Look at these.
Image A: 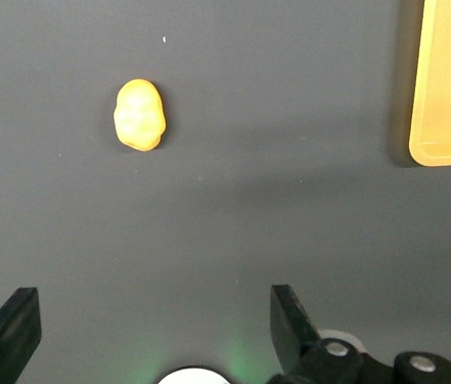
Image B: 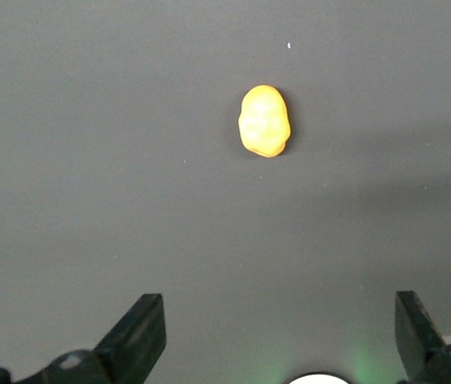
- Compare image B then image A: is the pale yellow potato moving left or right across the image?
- left
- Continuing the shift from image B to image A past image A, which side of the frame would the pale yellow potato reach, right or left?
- left
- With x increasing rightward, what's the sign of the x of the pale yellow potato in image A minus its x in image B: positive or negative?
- negative
